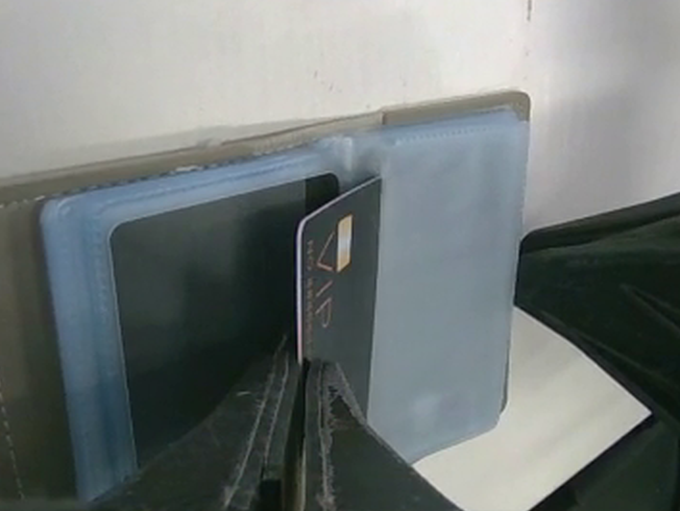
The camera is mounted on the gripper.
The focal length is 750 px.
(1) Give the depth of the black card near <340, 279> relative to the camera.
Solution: 159 mm
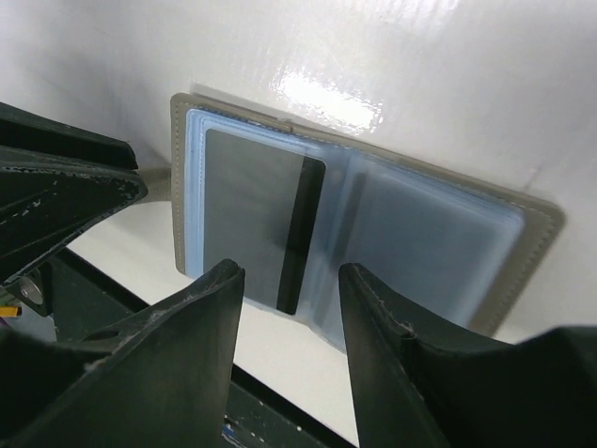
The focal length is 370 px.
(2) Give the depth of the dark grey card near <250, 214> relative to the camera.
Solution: 167 mm
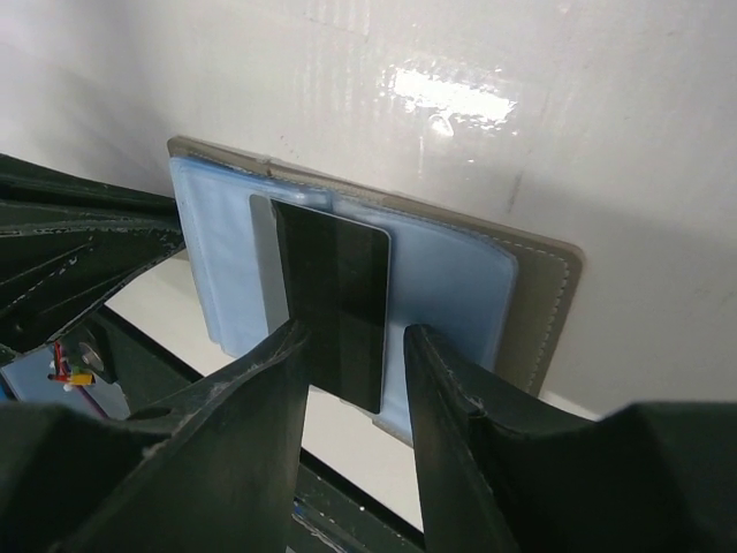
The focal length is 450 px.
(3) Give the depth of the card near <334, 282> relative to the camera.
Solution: 157 mm
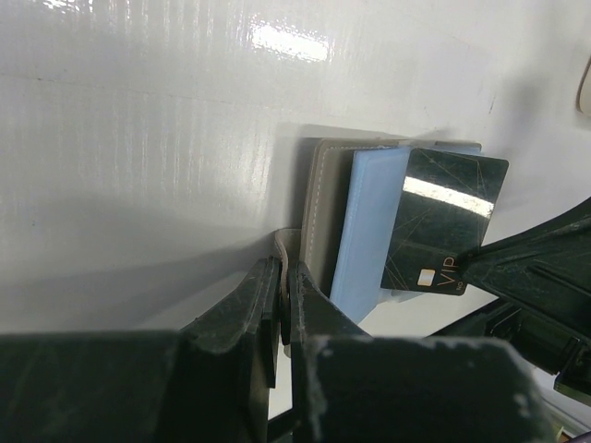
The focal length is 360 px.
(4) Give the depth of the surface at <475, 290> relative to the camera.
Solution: 346 mm
